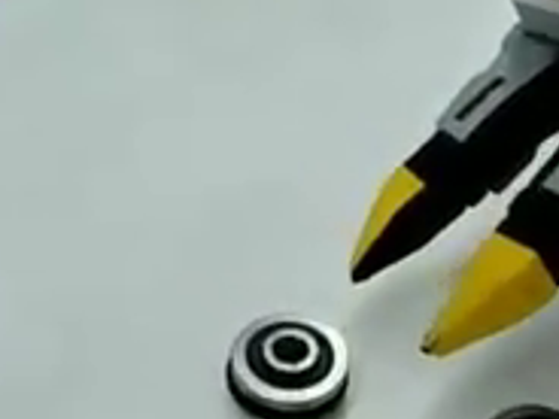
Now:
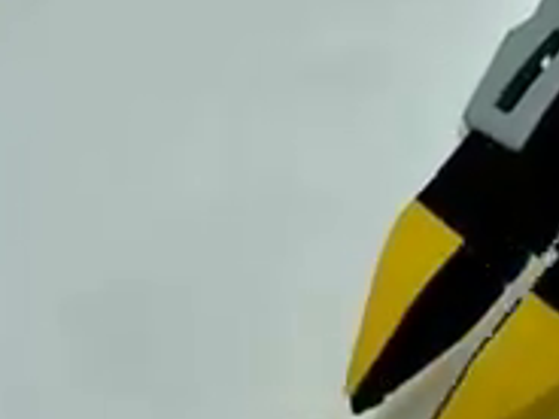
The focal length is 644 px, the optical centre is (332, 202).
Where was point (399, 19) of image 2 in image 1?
[386, 70]
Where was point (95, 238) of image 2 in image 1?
[154, 201]
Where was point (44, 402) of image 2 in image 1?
[118, 298]
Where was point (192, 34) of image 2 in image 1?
[225, 65]
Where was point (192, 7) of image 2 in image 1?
[225, 43]
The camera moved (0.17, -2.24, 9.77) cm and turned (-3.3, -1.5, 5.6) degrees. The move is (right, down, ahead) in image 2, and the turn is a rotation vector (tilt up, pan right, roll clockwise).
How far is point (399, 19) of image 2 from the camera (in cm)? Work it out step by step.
In image 1: (386, 70)
Lens distortion: too large to triangulate
Depth by eye ≈ 34.4 cm
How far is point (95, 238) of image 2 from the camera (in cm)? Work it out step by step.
In image 1: (154, 201)
Lens distortion: too large to triangulate
Depth by eye ≈ 21.1 cm
